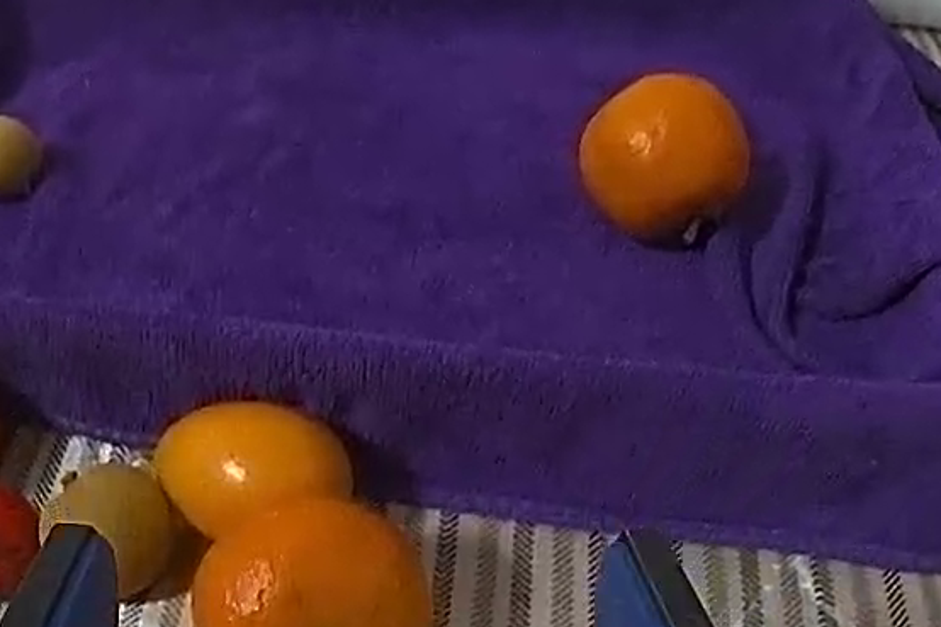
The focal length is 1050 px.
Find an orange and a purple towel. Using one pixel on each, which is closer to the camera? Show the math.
Orange: at (313, 610), depth ≈ 17.0 cm
Purple towel: at (313, 189), depth ≈ 30.4 cm
Comparison: 17.0 < 30.4
Closer: orange
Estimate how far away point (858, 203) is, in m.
0.25
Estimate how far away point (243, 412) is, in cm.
21.1
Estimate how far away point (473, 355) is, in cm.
20.1
